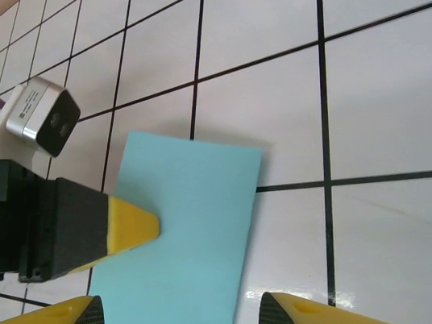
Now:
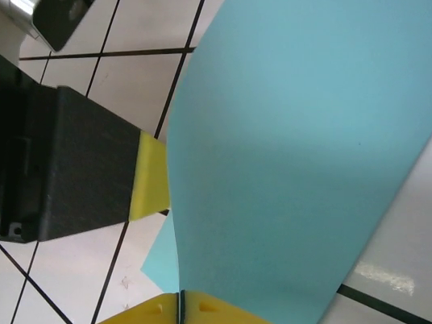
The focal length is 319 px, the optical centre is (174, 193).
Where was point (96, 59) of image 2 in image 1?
hidden
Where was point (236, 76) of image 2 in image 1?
hidden
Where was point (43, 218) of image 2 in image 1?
moved
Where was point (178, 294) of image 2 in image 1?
on the gripper
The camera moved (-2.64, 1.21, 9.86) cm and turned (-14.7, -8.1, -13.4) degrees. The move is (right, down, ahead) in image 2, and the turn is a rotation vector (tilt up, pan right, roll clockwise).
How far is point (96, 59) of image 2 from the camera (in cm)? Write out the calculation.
In image 1: hidden, so can't triangulate
Depth by eye ≈ 27.2 cm
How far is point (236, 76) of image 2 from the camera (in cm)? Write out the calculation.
In image 1: hidden, so can't triangulate
Depth by eye ≈ 17.4 cm
